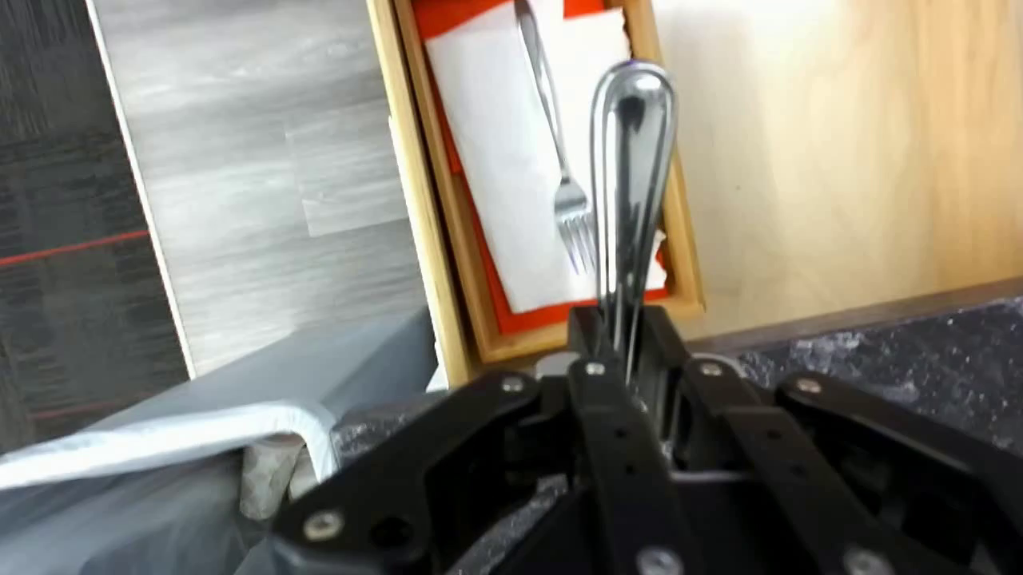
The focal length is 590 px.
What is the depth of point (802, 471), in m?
0.089
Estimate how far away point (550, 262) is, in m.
0.422
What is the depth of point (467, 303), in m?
0.391
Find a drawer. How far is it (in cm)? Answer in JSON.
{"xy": [477, 348], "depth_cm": 39.2}
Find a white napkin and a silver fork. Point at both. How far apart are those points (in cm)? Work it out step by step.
White napkin: pixel (477, 54), depth: about 40.0 cm
Silver fork: pixel (573, 210), depth: about 41.5 cm
Difference across the image: about 12.4 cm
Depth difference = 41.5 - 40.0 = 1.5 cm
Total distance = sqrt(difference across the image^2 + depth difference^2) = sqrt(12.4^2 + 1.5^2) = 12.5 cm
